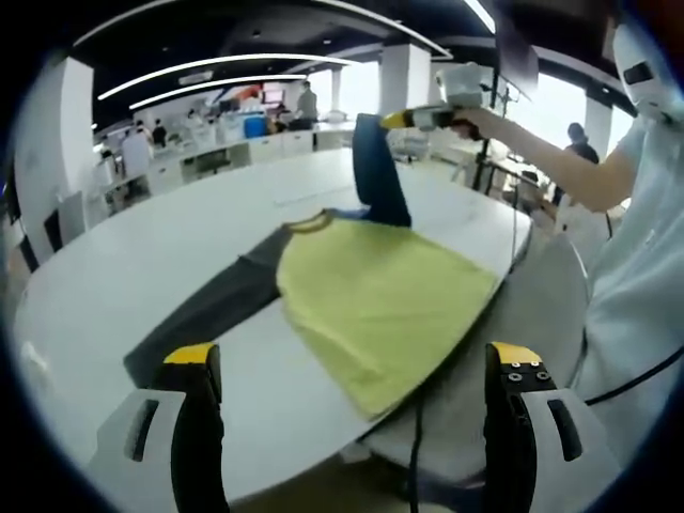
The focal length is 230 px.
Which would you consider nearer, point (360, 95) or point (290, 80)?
point (360, 95)

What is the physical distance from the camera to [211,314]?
1.007ft

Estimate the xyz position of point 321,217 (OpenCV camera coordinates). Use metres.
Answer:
(-0.076, -0.086, 0.577)

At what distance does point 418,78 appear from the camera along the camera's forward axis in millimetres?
3419

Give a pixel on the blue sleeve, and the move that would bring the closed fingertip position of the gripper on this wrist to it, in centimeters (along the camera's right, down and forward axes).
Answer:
[376,171], offset (5.4, -20.8, 30.7)

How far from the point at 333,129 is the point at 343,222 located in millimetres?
2667

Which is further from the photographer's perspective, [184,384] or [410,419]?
[410,419]

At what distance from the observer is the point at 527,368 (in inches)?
2.65

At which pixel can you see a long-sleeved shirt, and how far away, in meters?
(379, 300), 0.356 meters

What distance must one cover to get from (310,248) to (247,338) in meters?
0.23

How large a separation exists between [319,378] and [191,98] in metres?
9.30

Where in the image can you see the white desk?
(128, 266)

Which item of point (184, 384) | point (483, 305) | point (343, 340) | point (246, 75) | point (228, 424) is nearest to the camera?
point (184, 384)

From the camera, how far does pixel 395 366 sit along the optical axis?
0.26 meters

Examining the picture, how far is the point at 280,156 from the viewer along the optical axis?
2.38 meters

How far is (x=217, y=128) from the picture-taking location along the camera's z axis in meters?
1.87

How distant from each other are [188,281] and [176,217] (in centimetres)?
38.3

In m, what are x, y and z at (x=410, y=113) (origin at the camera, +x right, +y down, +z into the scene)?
(0.100, -0.227, 0.317)

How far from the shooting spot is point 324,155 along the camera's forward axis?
1.21 m

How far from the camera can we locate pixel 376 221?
22.16 inches
